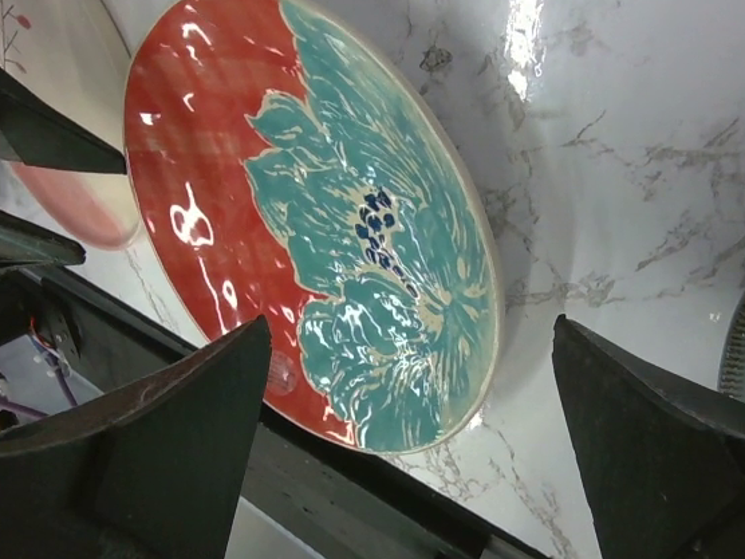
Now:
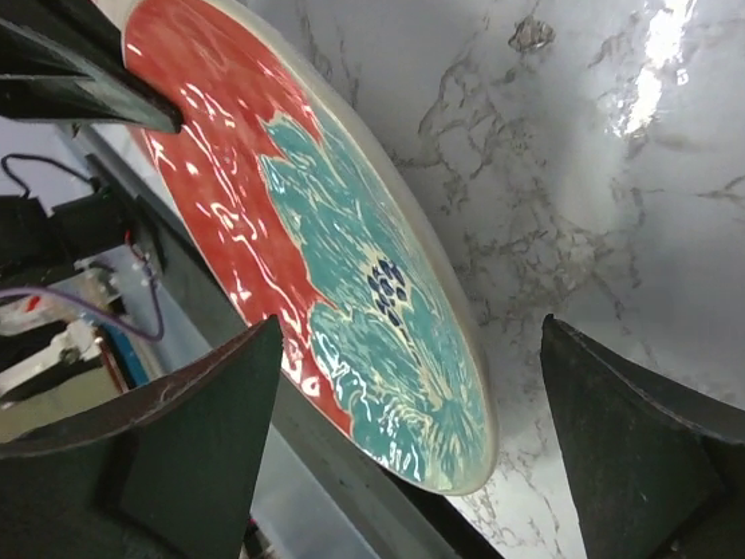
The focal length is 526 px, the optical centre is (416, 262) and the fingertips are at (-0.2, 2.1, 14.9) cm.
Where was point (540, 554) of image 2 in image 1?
[502, 489]
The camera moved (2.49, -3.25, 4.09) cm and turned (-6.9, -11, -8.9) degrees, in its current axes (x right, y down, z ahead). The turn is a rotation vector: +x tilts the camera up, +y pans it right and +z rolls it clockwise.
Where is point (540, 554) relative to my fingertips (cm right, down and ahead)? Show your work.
In image 1: (502, 489)
Lens distortion: small
Without the rotation = (502, 489) rotated by (6.9, 11, 8.9) degrees = (571, 444)
Disparity in y = 444 - 554 = -110 px
Pixels from centre = 444 - 262 = 182 px
Depth = (focal length · move down - pixels from centre · move ahead) / disparity = (526 · (-3.25) - 182 · 4.09) / (-110) = (-1709.5 - 744.38) / (-110) = -2453.88 / (-110) = 22.3 cm
Right of the camera = (x - centre x) · depth / focal length = (540 - 416) · 22.3 / 526 = 5.3 cm
Down from the camera = (y - centre y) · depth / focal length = (554 - 262) · 22.3 / 526 = 12.4 cm
From the fingertips = (right, down, depth) - fingertips = (5.3, 12.4, 22.3) - (-0.2, 2.1, 14.9) = (5.5, 10.3, 7.4) cm
If I closed now, would that point be between the fingertips? no
